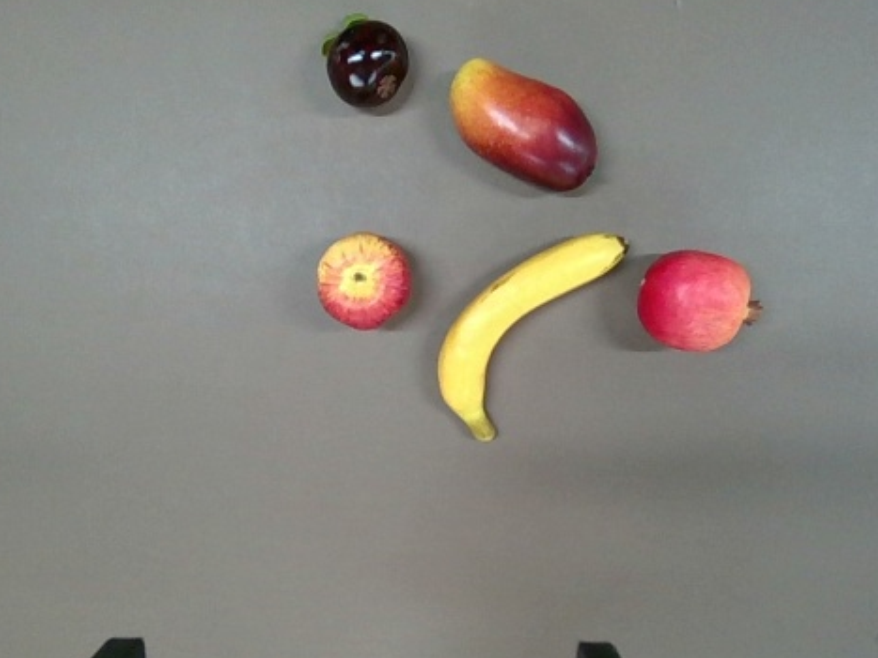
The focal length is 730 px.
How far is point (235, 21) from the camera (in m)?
0.568
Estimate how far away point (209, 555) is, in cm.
65.6
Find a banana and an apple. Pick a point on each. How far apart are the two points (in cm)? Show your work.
Banana: at (574, 264), depth ≈ 54.7 cm
Apple: at (365, 279), depth ≈ 53.4 cm
Difference across the image ≈ 15.6 cm
Depth difference = 54.7 - 53.4 = 1.3 cm
Total distance = √(difference across the image² + depth difference²) = √(15.6² + 1.3²) = 15.7 cm
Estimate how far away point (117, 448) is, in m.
0.643
